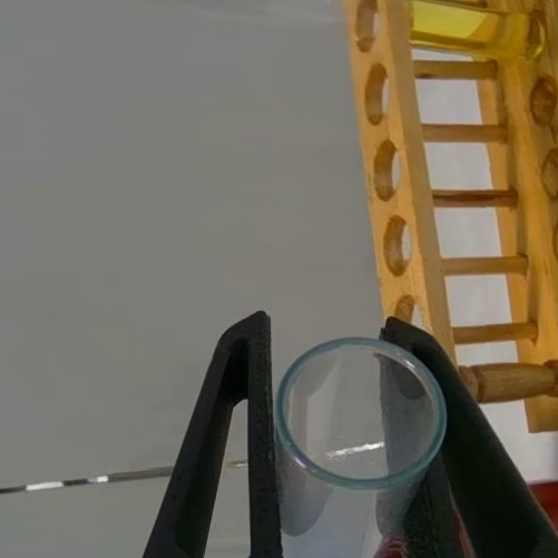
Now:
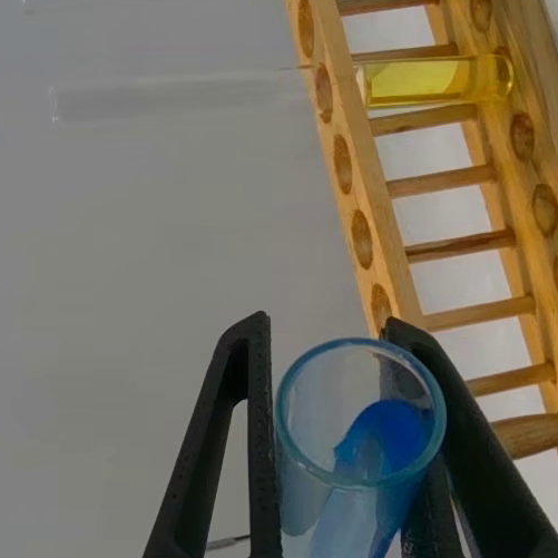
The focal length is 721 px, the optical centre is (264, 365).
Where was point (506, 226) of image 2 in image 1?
[509, 187]
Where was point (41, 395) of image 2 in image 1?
[3, 300]
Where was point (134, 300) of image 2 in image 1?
[111, 216]
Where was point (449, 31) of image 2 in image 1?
out of view
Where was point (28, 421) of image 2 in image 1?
out of view
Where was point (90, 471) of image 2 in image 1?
[46, 383]
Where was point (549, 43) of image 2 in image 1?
out of view
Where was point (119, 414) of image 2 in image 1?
[82, 330]
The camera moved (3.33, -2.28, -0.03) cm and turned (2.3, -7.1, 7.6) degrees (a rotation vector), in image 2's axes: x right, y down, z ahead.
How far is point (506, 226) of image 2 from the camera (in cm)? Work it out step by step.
Same point in image 1: (509, 187)
Lens distortion: small
With the camera's turn undone = (509, 187) rotated by (-2.3, 7.1, -7.6) degrees = (585, 171)
Shift in x = 585 − 506 = 79 px
Pixels from centre = 585 − 264 = 321 px
Depth = (focal length × move right − pixels from centre × move ahead) ÷ shift = (721 × 3.33 − 321 × (-0.03)) ÷ 79 = (2400.93 − (-9.63)) ÷ 79 = 2410.56 ÷ 79 = 30.5 cm
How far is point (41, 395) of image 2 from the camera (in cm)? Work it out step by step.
Same point in image 1: (3, 300)
Lens distortion: small
With the camera's turn undone = (3, 300) rotated by (-2.3, 7.1, -7.6) degrees = (96, 359)
Shift in x = 96 − 41 = 55 px
Pixels from centre = 96 − 264 = -168 px
Depth = (focal length × move right − pixels from centre × move ahead) ÷ shift = (721 × 3.33 − (-168) × (-0.03)) ÷ 55 = (2400.93 − 5.04) ÷ 55 = 2395.89 ÷ 55 = 43.6 cm
